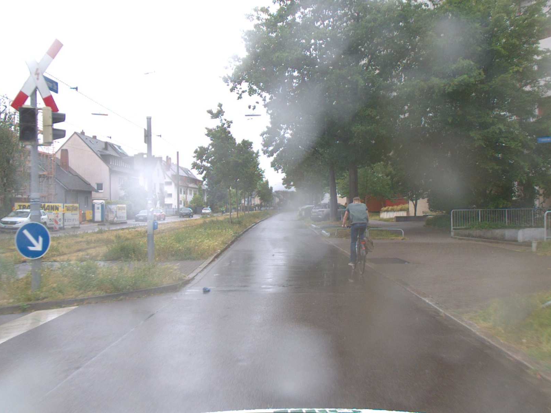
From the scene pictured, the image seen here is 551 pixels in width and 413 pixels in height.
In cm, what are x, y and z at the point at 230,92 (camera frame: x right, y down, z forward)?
(-246, -595, 3030)

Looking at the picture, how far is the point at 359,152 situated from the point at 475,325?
74.6 ft

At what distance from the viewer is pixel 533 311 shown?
7013mm

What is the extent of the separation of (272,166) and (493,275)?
5318 centimetres

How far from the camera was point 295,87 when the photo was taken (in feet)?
98.4

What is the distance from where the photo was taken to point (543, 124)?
81.8 feet

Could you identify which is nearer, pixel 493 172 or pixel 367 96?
pixel 493 172

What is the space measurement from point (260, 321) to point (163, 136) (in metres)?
4.04

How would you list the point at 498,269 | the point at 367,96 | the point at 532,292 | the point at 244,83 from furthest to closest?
1. the point at 244,83
2. the point at 367,96
3. the point at 498,269
4. the point at 532,292

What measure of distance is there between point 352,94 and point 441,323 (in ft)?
72.0

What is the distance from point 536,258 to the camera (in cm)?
1482

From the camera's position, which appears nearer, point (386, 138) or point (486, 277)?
point (486, 277)

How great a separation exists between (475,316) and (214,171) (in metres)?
27.9

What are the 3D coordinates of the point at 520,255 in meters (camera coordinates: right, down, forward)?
(7.04, 1.36, 15.83)

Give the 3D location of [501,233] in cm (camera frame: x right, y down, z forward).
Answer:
(1059, 120, 2582)

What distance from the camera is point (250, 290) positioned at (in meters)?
10.1

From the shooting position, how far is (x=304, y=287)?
407 inches

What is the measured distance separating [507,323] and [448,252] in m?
11.3

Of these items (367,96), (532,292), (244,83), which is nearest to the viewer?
(532,292)

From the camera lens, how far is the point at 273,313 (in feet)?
26.0

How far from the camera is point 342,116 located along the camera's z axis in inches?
1113

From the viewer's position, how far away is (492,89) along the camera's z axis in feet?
90.3

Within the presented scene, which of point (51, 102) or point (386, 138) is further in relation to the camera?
point (386, 138)
